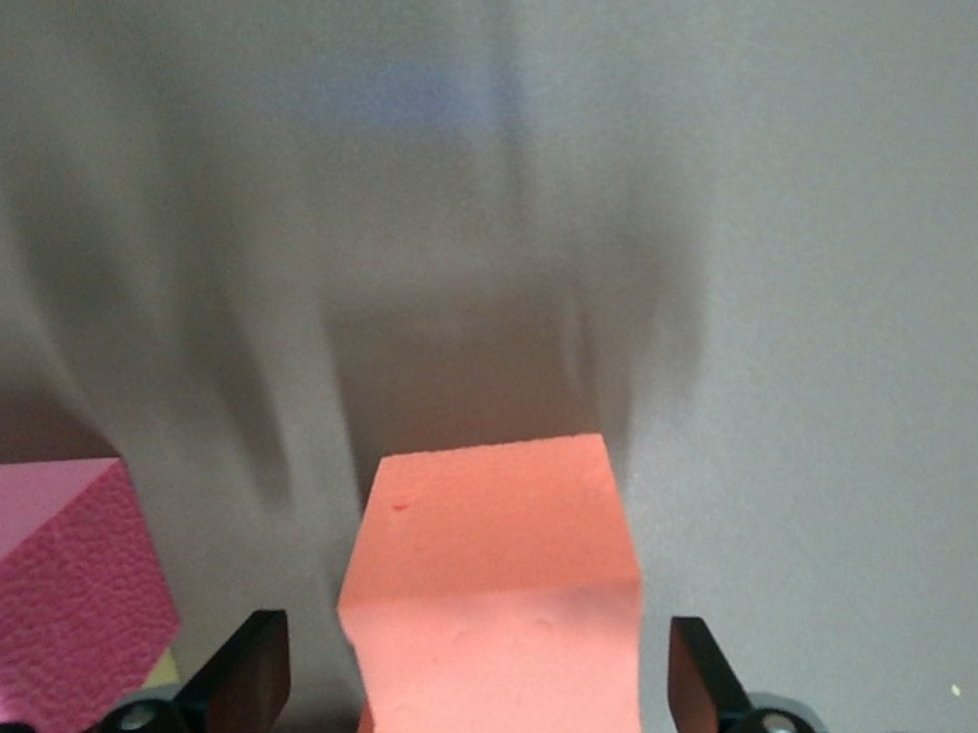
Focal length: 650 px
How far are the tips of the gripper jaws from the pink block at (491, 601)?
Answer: 5.2 cm.
